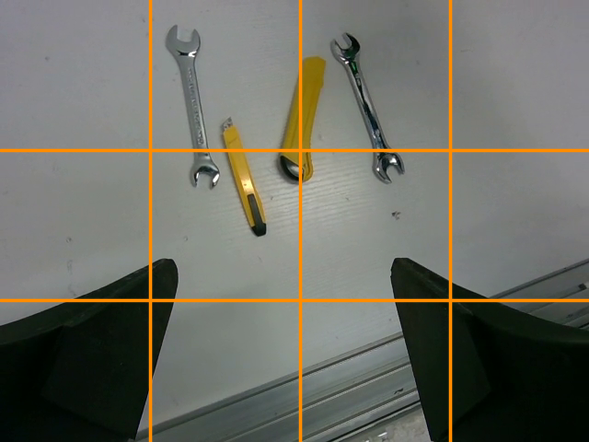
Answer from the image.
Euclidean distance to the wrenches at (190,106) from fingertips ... 22.4 cm
